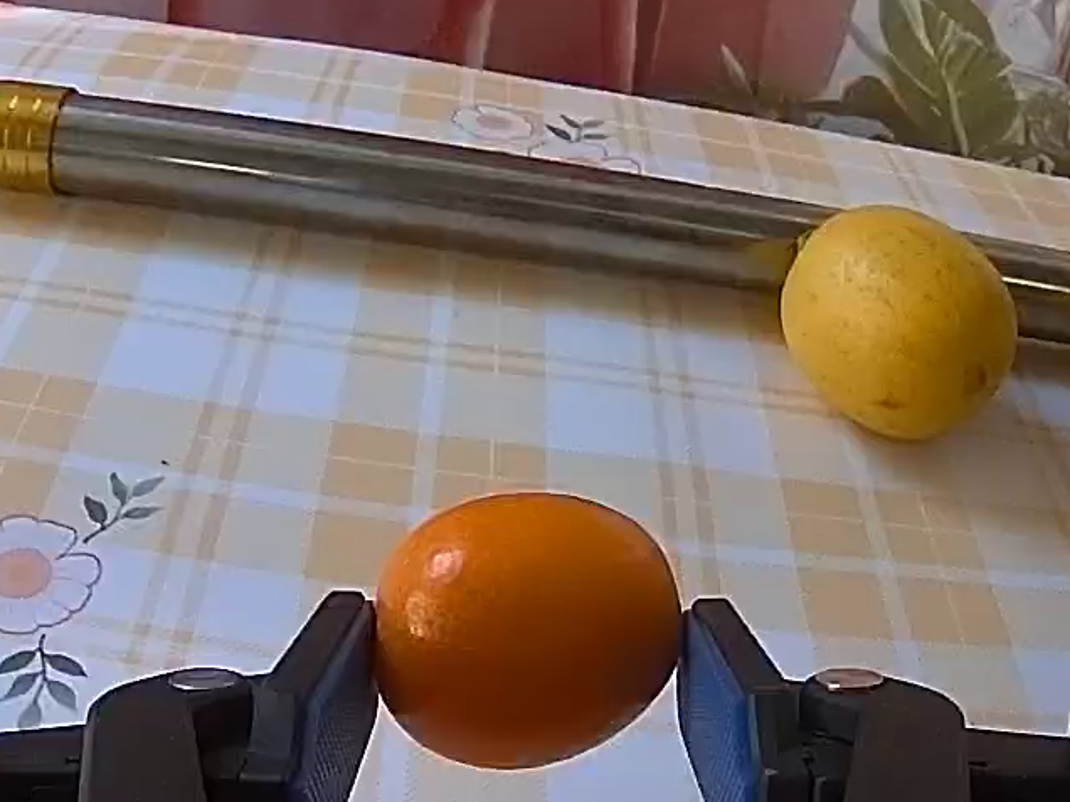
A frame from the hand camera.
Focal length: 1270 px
How wide is the small orange seen at (529, 617), so I know how far to open the claw?

1.3 inches

Tell me the width of the yellow-green fruit seen at (902, 330) in the real world.

2.3 inches

Tell me the distance between the yellow-green fruit seen at (902, 330) and the small orange seen at (529, 617).

7.2 inches

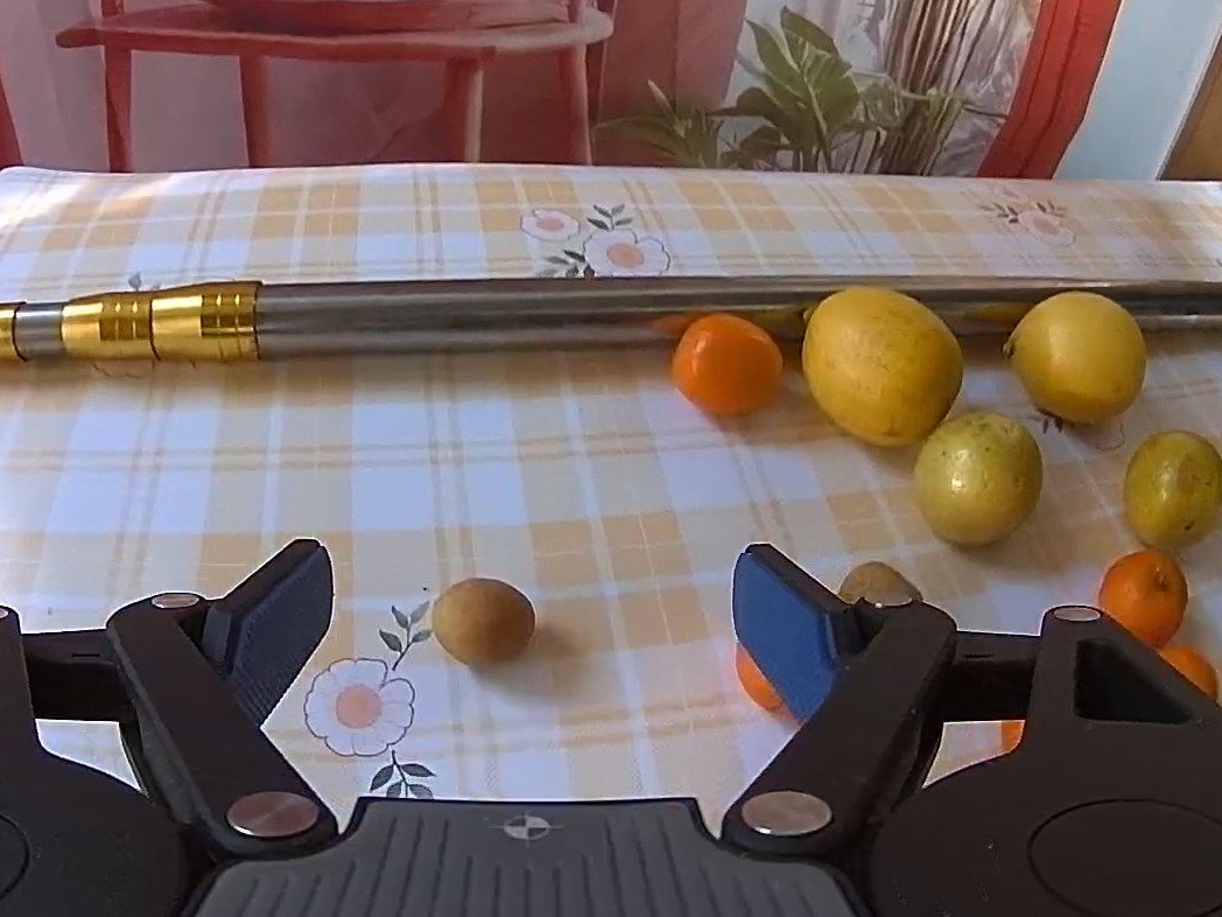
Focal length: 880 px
How wide is the small brown fruit seen at (483, 617), so I know how far to open the claw?

1.1 inches

